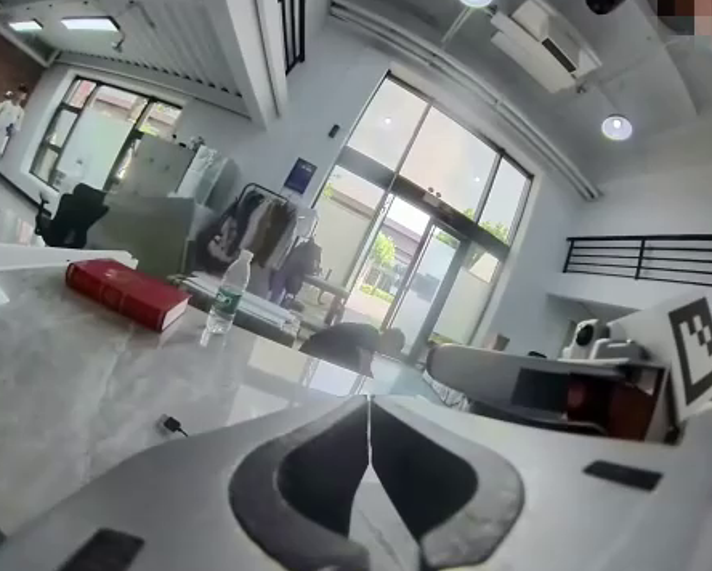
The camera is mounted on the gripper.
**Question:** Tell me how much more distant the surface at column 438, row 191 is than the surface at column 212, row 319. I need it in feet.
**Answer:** around 10.3 ft

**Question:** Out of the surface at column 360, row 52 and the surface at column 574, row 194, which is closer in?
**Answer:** the surface at column 360, row 52

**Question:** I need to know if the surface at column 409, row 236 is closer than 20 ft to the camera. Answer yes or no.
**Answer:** yes

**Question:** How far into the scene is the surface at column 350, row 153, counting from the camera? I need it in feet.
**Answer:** around 11.1 ft

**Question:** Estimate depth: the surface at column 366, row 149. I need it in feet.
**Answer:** around 11.3 ft

